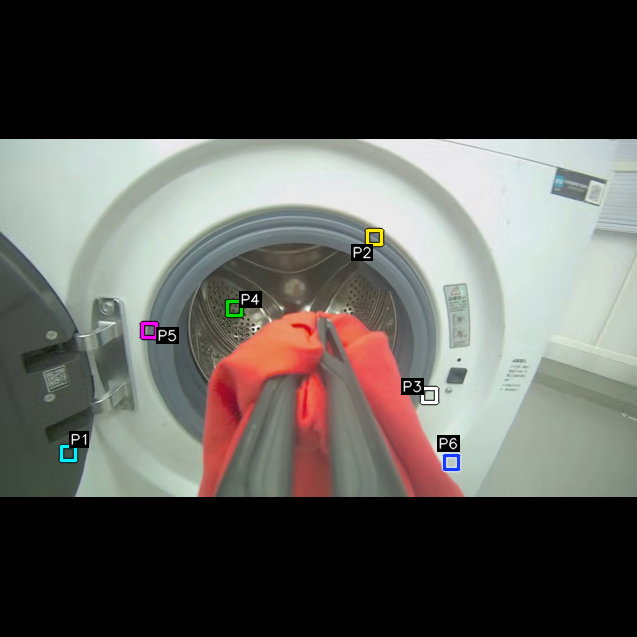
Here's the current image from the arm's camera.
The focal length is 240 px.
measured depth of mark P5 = 0.268 m
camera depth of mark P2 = 0.252 m
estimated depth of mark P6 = 0.342 m
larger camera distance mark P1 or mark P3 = mark P3
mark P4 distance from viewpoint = 0.675 m
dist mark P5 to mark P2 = 0.264 m
